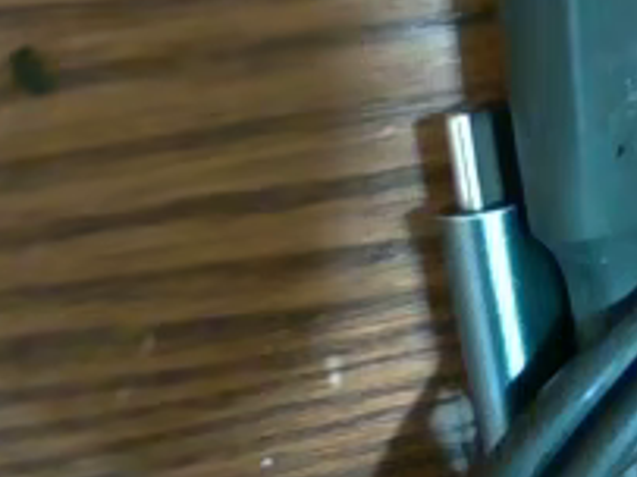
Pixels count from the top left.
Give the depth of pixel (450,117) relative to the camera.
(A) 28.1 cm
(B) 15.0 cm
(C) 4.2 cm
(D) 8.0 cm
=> (D) 8.0 cm
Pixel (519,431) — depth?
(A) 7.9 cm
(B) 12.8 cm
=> (A) 7.9 cm
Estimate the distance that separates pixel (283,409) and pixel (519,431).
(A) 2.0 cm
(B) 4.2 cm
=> (A) 2.0 cm
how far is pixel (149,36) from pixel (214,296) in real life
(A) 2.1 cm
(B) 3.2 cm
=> (A) 2.1 cm
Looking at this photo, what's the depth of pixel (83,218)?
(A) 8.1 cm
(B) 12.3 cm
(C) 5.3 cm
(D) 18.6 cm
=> (A) 8.1 cm
